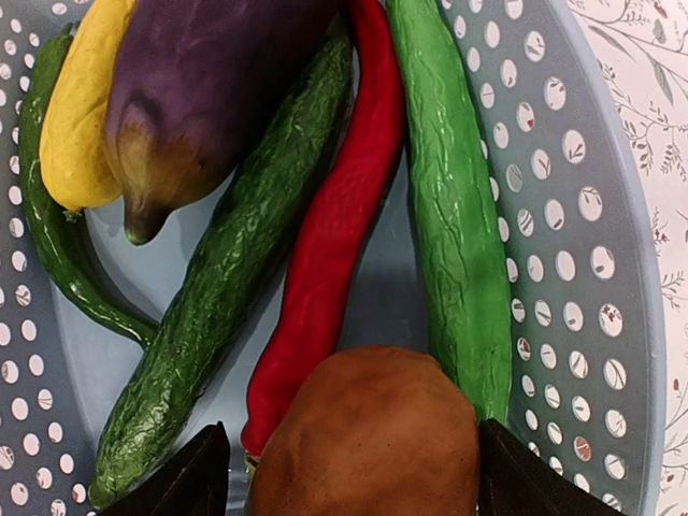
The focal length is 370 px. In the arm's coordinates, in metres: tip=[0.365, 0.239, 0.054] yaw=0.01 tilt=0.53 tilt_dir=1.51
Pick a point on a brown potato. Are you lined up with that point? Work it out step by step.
Brown potato: at (376, 438)
Spot straight below the gripper: (350, 443)
Gap right in the picture ≈ 0.005 m
Gap up in the picture ≈ 0.010 m
Picture right, in the arm's axes = (cos(yaw), sin(yaw)) = (cos(0.01), sin(0.01)) = (1.000, 0.010)
Picture up, in the arm's axes = (-sin(yaw), cos(yaw)) = (-0.010, 1.000)
Move = gap right · picture right + gap up · picture up = 0.005 · (1.000, 0.010) + 0.010 · (-0.010, 1.000) = (0.005, 0.010) m
Target = tip + move = (0.365, 0.239) + (0.005, 0.010) = (0.370, 0.249) m
Distance to move = √(0.005² + 0.010²) = 0.011 m
Lined up (within 0.02 m)? 0.011 < 0.02, so yes
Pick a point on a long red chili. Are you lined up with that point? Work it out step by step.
Long red chili: at (342, 210)
Spot straight below the gripper: (350, 443)
Gap right in the picture ≈ 0.000 m
Gap up in the picture ≈ 0.070 m
Picture right, in the arm's axes = (cos(yaw), sin(yaw)) = (cos(0.01), sin(0.01)) = (1.000, 0.010)
Picture up, in the arm's axes = (-sin(yaw), cos(yaw)) = (-0.010, 1.000)
Move = gap right · picture right + gap up · picture up = 0.000 · (1.000, 0.010) + 0.070 · (-0.010, 1.000) = (-0.001, 0.070) m
Target = tip + move = (0.365, 0.239) + (-0.001, 0.070) = (0.364, 0.309) m
Distance to move = √((-0.001)² + 0.070²) = 0.070 m
Lined up (within 0.02 m)? 0.070 ≥ 0.02, so no
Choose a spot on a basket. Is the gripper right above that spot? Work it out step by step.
Basket: at (588, 400)
Spot straight below the gripper: (350, 443)
Gap right in the picture ≈ 0.069 m
Gap up in the picture ≈ 0.008 m
Picture right, in the arm's axes = (cos(yaw), sin(yaw)) = (cos(0.01), sin(0.01)) = (1.000, 0.010)
Picture up, in the arm's axes = (-sin(yaw), cos(yaw)) = (-0.010, 1.000)
Move = gap right · picture right + gap up · picture up = 0.069 · (1.000, 0.010) + 0.008 · (-0.010, 1.000) = (0.069, 0.009) m
Target = tip + move = (0.365, 0.239) + (0.069, 0.009) = (0.434, 0.248) m
Distance to move = √(0.069² + 0.009²) = 0.070 m
Lined up (within 0.02 m)? 0.070 ≥ 0.02, so no
